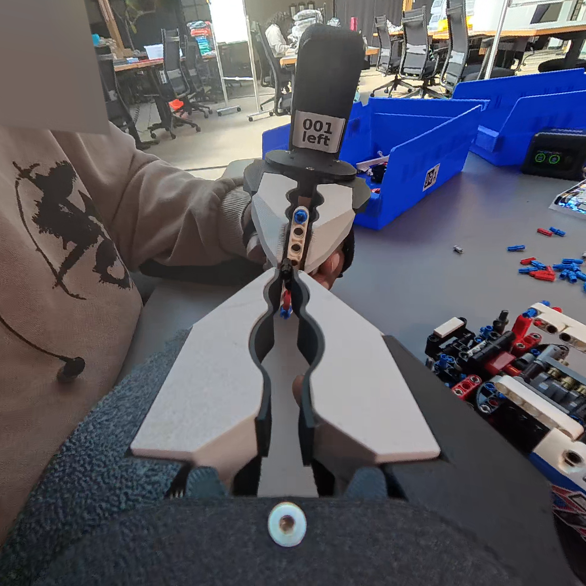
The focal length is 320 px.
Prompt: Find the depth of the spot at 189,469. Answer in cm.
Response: roughly 6.1 centimeters

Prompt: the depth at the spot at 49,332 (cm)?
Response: roughly 22.4 centimeters

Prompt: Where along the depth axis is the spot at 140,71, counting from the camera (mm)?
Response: roughly 4167 millimeters

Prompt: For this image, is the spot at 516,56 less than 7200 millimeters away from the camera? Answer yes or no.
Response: yes

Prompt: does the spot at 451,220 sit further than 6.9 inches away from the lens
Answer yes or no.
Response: yes

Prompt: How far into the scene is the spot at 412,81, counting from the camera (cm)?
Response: roughly 461.5 centimeters

